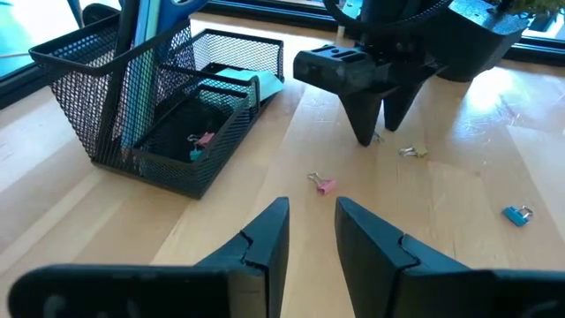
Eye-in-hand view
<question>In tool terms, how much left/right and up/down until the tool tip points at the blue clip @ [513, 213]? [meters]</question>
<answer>right by 0.170, down by 0.059</answer>
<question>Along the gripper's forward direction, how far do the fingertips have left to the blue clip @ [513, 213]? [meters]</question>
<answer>0.100</answer>
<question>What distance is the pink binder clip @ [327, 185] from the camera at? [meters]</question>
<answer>0.241</answer>
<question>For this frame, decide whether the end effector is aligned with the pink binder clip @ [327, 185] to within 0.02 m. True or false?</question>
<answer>False.</answer>
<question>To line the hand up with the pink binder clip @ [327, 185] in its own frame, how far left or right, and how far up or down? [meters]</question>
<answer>right by 0.025, down by 0.045</answer>
